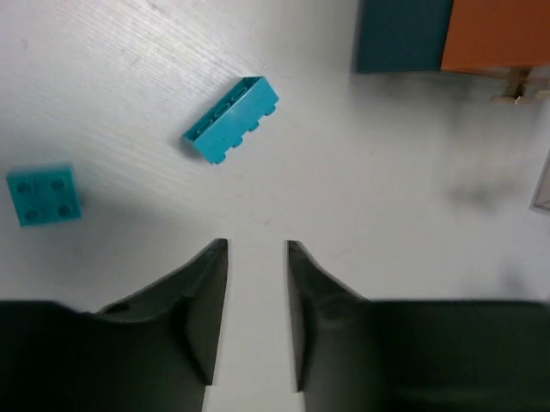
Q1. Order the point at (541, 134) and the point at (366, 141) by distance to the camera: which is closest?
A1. the point at (366, 141)

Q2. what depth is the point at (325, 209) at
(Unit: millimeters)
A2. about 313 mm

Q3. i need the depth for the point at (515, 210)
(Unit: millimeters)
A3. about 473 mm

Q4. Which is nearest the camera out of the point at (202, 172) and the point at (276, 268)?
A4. the point at (202, 172)

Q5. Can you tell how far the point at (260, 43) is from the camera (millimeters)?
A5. about 239 mm

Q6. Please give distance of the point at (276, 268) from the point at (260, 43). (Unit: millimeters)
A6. about 186 mm

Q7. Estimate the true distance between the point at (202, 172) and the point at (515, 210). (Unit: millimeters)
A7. about 458 mm

